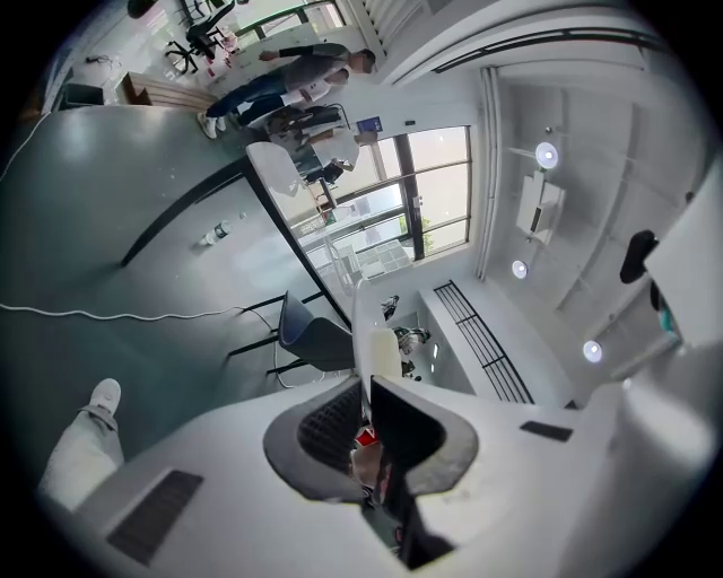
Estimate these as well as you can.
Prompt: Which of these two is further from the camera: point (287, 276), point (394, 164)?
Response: point (394, 164)

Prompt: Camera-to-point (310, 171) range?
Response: 2.27 metres

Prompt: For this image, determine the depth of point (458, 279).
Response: 6.10 metres

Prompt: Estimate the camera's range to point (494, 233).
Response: 4.62 metres

